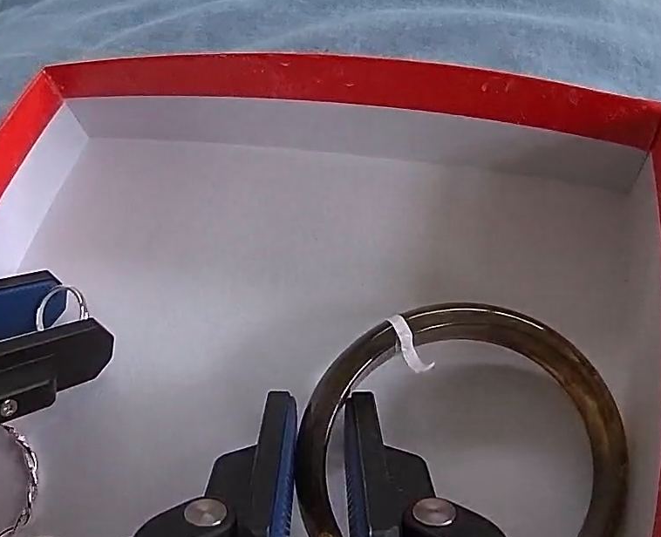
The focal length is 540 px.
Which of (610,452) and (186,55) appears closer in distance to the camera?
(610,452)

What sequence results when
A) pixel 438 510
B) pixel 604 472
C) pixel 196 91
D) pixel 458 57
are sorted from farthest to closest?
pixel 458 57
pixel 196 91
pixel 604 472
pixel 438 510

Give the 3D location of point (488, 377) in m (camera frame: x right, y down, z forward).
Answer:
(0.039, 0.027, 0.127)

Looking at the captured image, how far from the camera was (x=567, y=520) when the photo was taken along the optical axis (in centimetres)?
10.7

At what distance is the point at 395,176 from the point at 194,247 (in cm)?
6.3

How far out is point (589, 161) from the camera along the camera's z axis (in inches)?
5.35

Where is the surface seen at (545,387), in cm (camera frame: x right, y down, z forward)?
(5.3, 2.9, 12.3)

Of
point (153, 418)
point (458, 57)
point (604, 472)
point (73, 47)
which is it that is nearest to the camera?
point (604, 472)

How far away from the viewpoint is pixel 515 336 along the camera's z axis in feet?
0.403

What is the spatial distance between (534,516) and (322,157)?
0.391 feet

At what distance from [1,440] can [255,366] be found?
3.23 inches

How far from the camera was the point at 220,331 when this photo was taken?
142 mm

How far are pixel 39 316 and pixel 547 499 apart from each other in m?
0.142

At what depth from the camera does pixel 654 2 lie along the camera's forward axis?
0.209 m

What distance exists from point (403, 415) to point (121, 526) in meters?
0.077

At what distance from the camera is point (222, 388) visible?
135 mm

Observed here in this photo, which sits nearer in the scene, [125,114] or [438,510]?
[438,510]

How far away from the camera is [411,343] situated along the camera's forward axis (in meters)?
0.123

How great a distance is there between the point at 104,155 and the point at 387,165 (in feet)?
0.333

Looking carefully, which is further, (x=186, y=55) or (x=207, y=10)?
(x=207, y=10)

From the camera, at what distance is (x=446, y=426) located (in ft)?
0.402

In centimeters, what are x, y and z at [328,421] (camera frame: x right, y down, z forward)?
(0.0, 3.4, 11.5)

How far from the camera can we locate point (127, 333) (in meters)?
0.145
